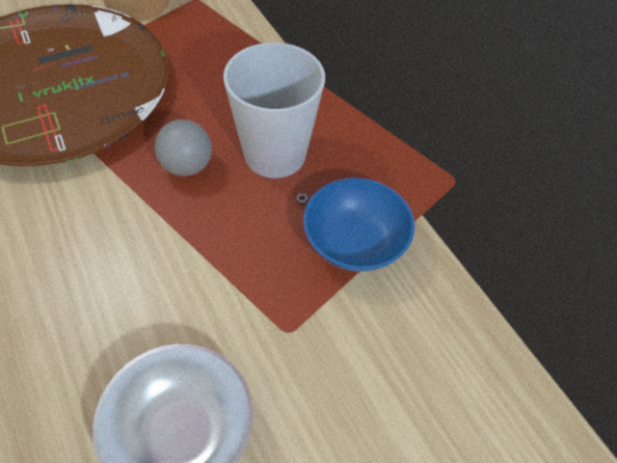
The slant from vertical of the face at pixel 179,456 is 90°.
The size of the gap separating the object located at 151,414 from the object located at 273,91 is 193 mm.
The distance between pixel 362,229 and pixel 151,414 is 243 mm.
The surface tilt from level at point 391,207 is 59°.
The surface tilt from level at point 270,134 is 83°.
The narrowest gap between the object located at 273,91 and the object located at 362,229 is 44 mm.
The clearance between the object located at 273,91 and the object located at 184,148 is 27 mm.
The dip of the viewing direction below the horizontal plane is 56°.
